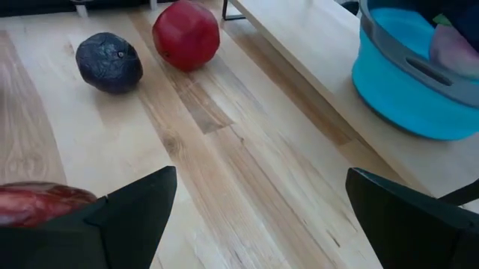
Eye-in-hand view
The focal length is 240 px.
Operator: Between the pink fruit located at x=458, y=49 and the blue bowl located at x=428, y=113, which sits closer to the tool tip?
Robot: The nearer one: the blue bowl.
